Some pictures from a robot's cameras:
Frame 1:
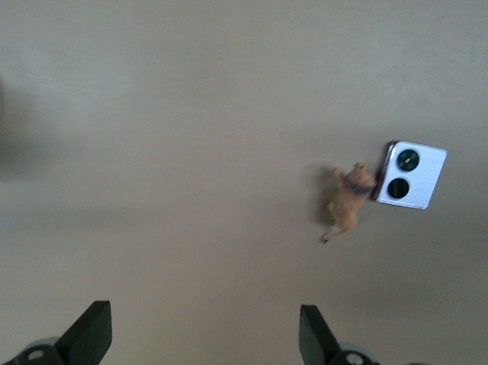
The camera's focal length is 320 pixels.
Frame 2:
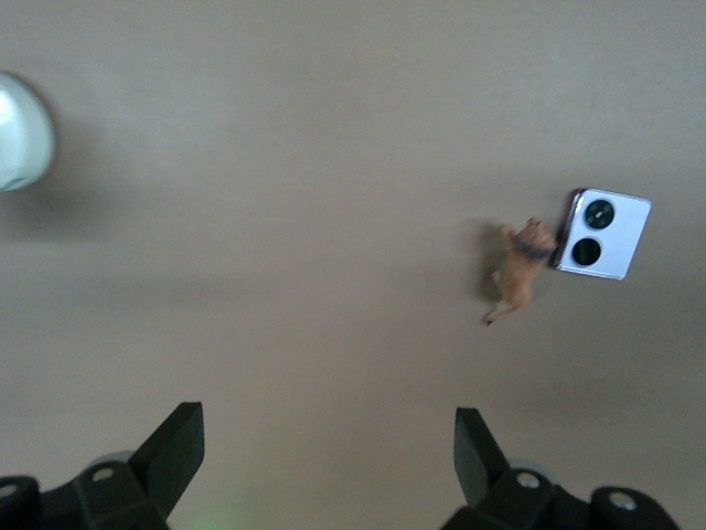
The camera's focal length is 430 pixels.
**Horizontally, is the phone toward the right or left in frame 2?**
right

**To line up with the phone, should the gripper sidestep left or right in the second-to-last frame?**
right

